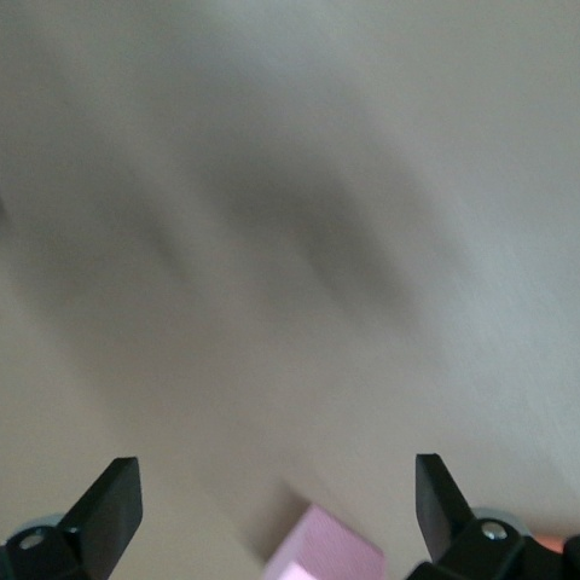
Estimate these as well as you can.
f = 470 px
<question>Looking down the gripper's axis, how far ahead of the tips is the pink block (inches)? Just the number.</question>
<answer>4.1</answer>
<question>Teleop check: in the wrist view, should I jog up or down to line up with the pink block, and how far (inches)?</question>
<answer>down by 4.2</answer>
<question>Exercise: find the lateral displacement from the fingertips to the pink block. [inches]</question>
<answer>right by 0.8</answer>
